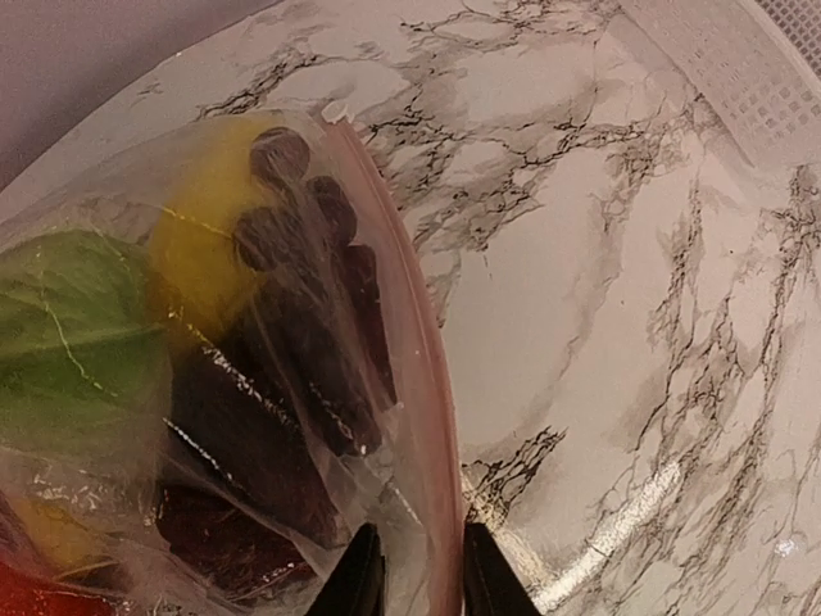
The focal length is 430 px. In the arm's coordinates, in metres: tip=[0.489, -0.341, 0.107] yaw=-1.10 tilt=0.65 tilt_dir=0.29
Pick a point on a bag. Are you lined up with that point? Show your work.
Bag: pixel (226, 394)
Spot straight below the gripper: (394, 479)
Offset right in the image ≈ -0.078 m
Offset up in the image ≈ 0.037 m
Image right, in the arm's axes = (cos(yaw), sin(yaw)) = (cos(-1.10), sin(-1.10)) = (0.454, -0.891)
Image up, in the arm's axes = (-sin(yaw), cos(yaw)) = (0.891, 0.454)
Move = offset right · image right + offset up · image up = -0.078 · (0.454, -0.891) + 0.037 · (0.891, 0.454) = (-0.002, 0.086) m
Target = tip + move = (0.489, -0.341) + (-0.002, 0.086) = (0.487, -0.255) m
Length of the move = √((-0.002)² + 0.086²) = 0.086 m
Lined up (within 0.02 m)? 0.086 ≥ 0.02, so no
